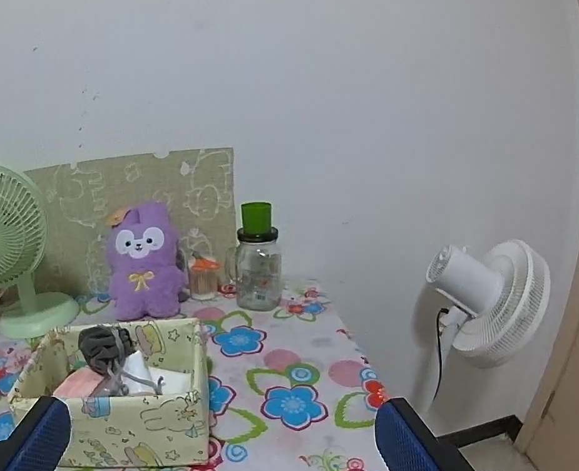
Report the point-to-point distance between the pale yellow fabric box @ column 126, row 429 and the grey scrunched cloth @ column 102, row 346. 11.4 centimetres.
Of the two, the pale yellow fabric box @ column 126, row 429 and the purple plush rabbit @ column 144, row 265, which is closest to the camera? The pale yellow fabric box.
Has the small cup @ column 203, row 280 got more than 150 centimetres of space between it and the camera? No.
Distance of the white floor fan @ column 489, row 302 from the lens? 72.3 centimetres.
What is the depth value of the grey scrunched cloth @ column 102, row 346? 37.6 centimetres.
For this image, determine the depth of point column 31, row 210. 49.7 centimetres.
